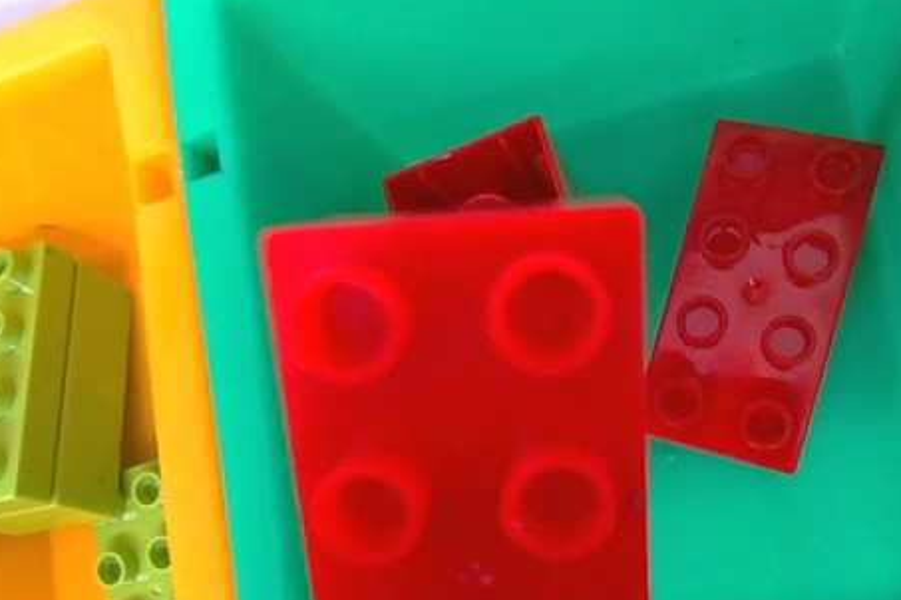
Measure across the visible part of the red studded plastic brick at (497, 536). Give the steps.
True span ≈ 3.1 cm
Edge pixels: (307, 544), (645, 530)
Span in pixels = sqrt((645 - 307)^2 + (544 - 530)^2) = 338 px
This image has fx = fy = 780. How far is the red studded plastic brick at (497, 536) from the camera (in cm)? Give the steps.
Distance from the camera = focal length * true span / span in pixels = 780 * 3.1 / 338 = 7.2 cm
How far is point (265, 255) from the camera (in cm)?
6.5
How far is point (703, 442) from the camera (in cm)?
14.3
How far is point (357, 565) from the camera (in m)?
0.072
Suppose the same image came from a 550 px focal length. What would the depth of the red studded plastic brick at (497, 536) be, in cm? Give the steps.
Distance from the camera = focal length * true span / span in pixels = 550 * 3.1 / 338 = 5.0 cm
